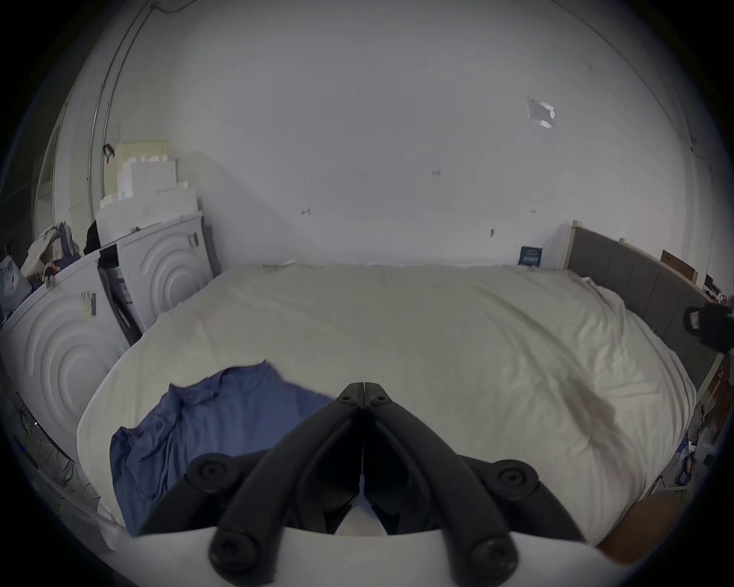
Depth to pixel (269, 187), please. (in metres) 0.965
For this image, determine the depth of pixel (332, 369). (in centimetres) 43.2
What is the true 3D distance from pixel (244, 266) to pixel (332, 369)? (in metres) 0.853
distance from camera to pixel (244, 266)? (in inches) 39.4
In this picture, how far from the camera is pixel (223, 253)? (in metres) 1.129
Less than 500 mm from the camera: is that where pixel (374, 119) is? No.
